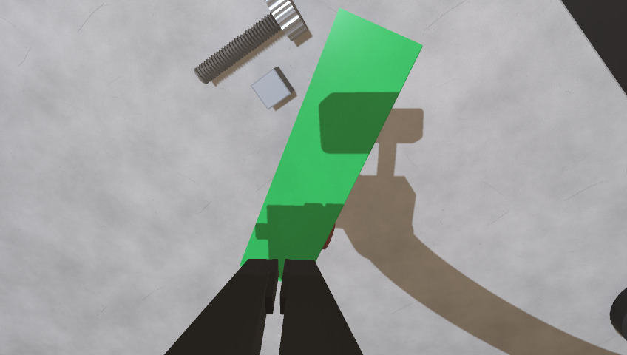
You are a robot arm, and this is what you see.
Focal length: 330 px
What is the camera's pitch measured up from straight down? 22 degrees
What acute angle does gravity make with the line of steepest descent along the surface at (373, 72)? 90 degrees
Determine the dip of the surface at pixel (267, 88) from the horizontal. 0 degrees
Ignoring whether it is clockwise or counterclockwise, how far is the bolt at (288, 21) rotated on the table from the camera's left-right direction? 32 degrees
